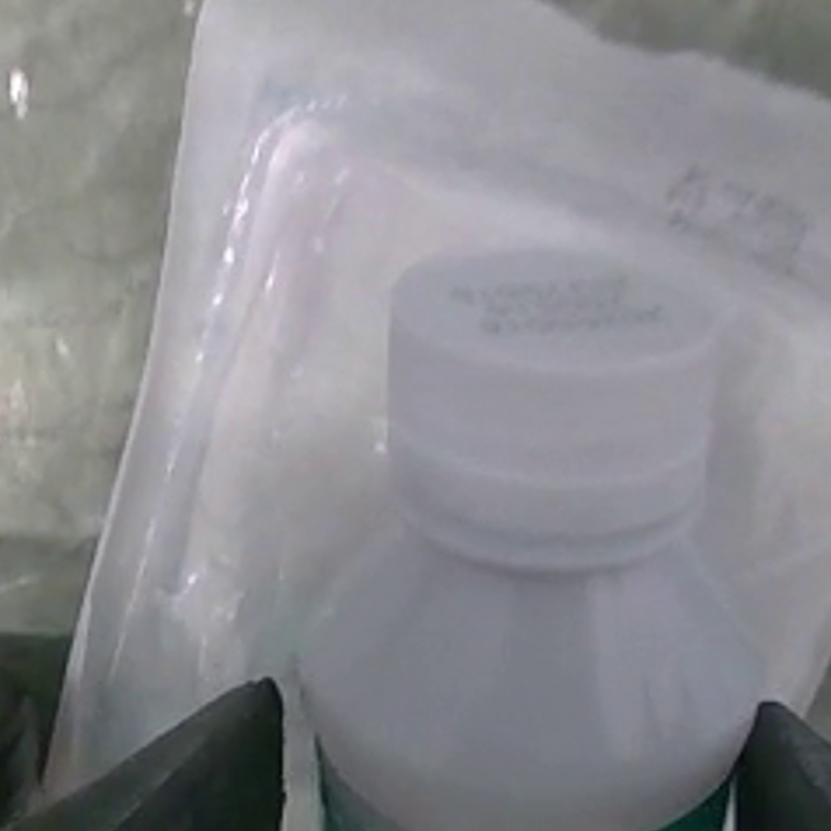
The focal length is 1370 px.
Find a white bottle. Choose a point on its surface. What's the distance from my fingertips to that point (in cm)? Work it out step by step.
Where the fingertips would meet: pixel (506, 723), depth ≈ 14.9 cm
White bottle: pixel (532, 672), depth ≈ 12.2 cm
Forward = object depth - fingertip depth = 12.2 - 14.9 = -2.7 cm
Right of the fingertips ≈ 0.3 cm
Down from the fingertips ≈ -0.8 cm
Total distance = √(forward² + right² + down²) = √((-2.7)² + 0.3² + (-0.8)²) = 2.8 cm
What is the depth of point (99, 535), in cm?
16.1
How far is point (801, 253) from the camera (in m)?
0.164
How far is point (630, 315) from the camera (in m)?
0.120
